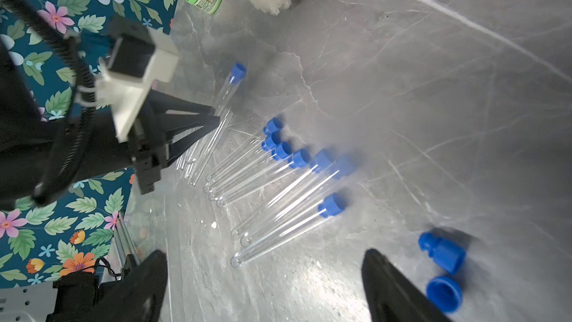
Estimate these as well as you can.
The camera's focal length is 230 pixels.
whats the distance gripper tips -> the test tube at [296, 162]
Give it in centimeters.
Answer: roughly 13.7cm
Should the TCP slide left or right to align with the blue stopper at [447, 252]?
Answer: right
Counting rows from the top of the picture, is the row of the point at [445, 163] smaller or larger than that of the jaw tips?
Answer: smaller
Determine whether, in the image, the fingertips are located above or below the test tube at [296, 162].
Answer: below
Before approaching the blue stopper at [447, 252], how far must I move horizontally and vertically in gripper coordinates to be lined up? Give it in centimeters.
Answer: 10.9cm to the right / 2.9cm down
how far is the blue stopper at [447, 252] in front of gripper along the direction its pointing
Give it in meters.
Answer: roughly 0.027m
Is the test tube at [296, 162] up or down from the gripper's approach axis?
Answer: down
